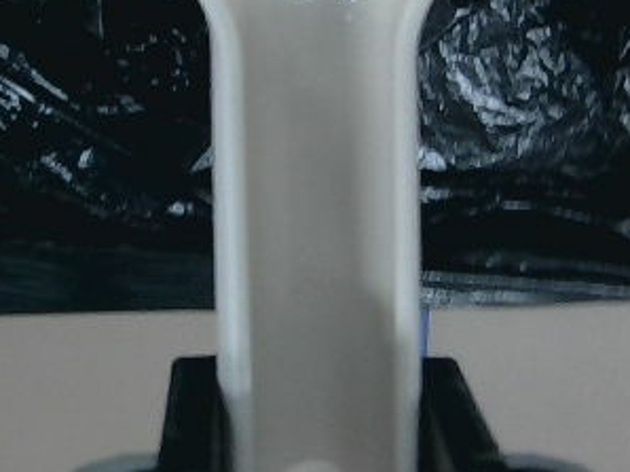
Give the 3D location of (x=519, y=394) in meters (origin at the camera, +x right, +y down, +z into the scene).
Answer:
(0.089, 0.069, 0.446)

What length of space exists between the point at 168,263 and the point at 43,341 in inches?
5.88

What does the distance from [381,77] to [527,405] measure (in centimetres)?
32.3

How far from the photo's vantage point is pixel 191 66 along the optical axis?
29.7 cm

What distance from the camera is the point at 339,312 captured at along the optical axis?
0.508 ft

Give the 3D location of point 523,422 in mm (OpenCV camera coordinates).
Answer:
(91, 82, 450)

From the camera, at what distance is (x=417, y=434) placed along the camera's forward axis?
0.489 feet

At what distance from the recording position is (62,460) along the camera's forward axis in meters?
0.453

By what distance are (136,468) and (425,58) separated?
0.211 metres

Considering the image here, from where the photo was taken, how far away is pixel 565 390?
0.445 metres

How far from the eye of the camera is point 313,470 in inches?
6.13

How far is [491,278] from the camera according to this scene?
0.321 m

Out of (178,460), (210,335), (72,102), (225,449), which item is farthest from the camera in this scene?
(210,335)

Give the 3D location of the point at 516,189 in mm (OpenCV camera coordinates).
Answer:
(63, -15, 317)

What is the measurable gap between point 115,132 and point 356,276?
16.6 centimetres

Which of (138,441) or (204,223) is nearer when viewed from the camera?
(204,223)

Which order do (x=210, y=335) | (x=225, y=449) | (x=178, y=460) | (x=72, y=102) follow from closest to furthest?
(x=178, y=460), (x=225, y=449), (x=72, y=102), (x=210, y=335)

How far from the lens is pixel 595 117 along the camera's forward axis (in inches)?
12.21

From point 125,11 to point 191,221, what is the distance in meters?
0.068

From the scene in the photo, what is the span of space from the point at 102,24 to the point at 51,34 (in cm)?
1.6

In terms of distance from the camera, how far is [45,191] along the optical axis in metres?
0.304

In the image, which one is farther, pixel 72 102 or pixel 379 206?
pixel 72 102

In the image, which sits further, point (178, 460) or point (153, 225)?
point (153, 225)
